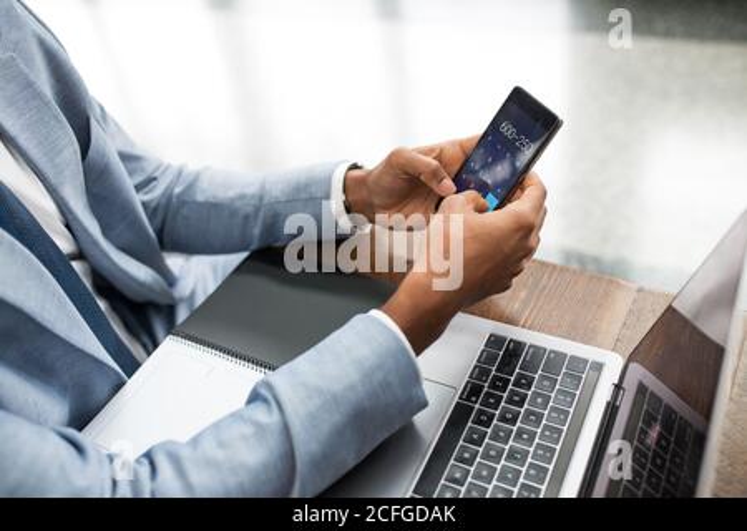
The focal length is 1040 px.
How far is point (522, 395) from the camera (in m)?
0.927
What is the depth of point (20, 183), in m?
1.047
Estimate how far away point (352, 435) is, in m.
0.880
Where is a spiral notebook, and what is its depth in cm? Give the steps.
Position in the image: (229, 350)
Endpoints: (93, 440), (362, 277)
Apparent size = √((362 − 93)² + (440 − 277)²) = 315 px
True size ≈ 30.3 cm
Depth = focal length × true size / apparent size = 1040 × 30.3 / 315 = 100.0 cm
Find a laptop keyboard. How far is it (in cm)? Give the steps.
Position in the image: (510, 423)
Endpoints: (447, 496), (570, 355)
Apparent size = √((570 − 447)² + (496 − 355)²) = 187 px
True size ≈ 16.3 cm
Depth = focal length × true size / apparent size = 1040 × 16.3 / 187 = 90.7 cm
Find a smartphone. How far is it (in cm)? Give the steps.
Position in the image: (508, 148)
Endpoints: (477, 191), (540, 103)
Apparent size = √((540 − 477)² + (191 − 103)²) = 108 px
True size ≈ 10.5 cm
Depth = focal length × true size / apparent size = 1040 × 10.5 / 108 = 101.1 cm
